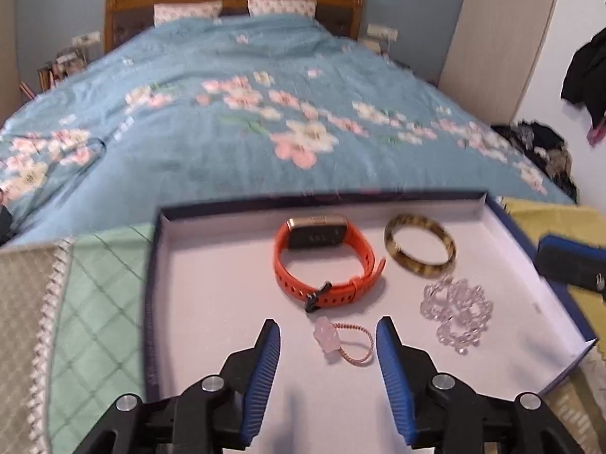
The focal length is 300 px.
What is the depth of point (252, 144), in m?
0.40
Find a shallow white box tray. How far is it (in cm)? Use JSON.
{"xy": [328, 446], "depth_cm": 12.4}
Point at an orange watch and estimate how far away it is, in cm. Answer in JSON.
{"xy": [317, 232], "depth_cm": 20.1}
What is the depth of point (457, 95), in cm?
204.6
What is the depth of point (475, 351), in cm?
17.5
